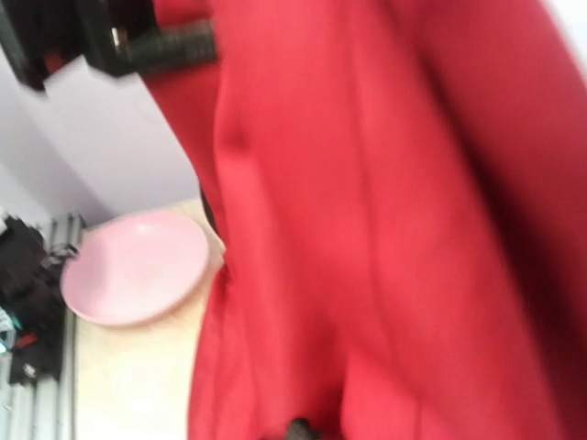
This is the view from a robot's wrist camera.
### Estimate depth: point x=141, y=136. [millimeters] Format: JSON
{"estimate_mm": 694}

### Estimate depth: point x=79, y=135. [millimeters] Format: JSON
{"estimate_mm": 663}

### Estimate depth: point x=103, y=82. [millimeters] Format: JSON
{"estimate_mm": 624}

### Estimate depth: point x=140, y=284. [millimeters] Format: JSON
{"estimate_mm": 584}

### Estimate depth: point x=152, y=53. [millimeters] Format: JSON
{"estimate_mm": 161}

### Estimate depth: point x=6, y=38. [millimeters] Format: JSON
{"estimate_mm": 152}

